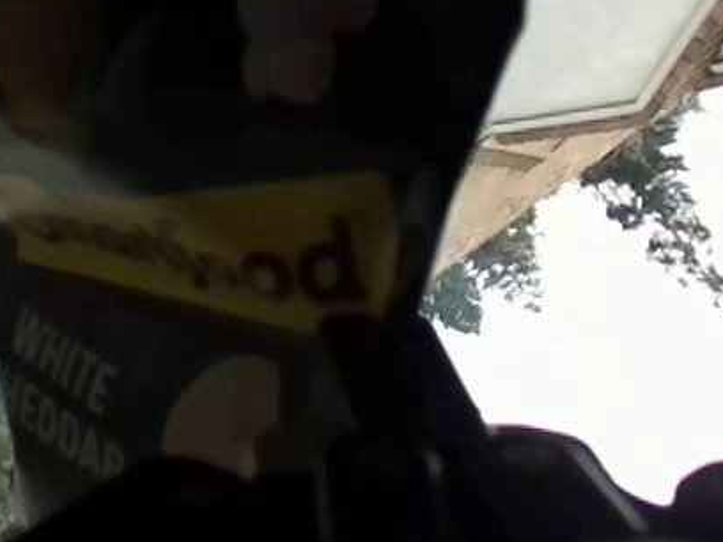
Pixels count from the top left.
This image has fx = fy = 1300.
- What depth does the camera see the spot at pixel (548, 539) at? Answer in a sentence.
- I'd estimate 0.117 metres.
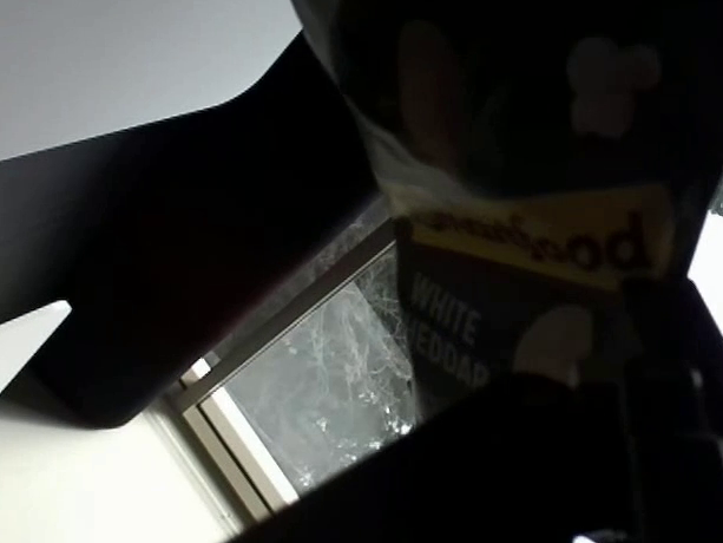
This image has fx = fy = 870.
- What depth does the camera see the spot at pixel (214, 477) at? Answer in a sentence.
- I'd estimate 2.515 metres.
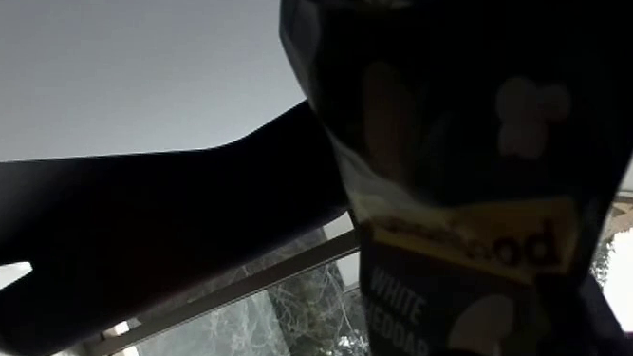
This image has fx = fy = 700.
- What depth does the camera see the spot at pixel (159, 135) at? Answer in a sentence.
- I'd estimate 0.820 metres.
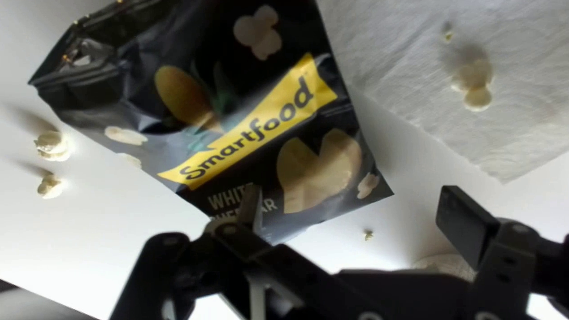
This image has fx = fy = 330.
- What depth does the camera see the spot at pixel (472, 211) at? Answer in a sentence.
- I'd estimate 0.131 metres.
